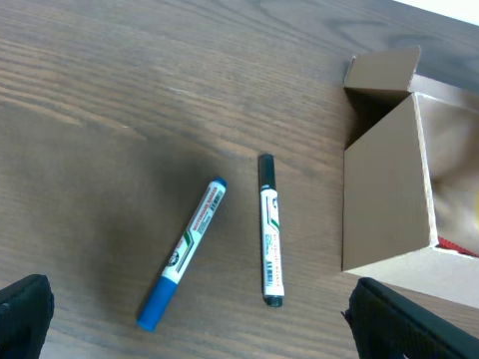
* **the blue marker located at (162, 293) camera distance:** 24.6 cm
* **hand lateral shift for the black cap located at (266, 159):** 6.7 cm to the right
* **forward reach from the fingertips to the black cap located at (266, 159):** 22.5 cm
* **sideways alignment to the blue marker located at (162, 293):** 2.7 cm to the left
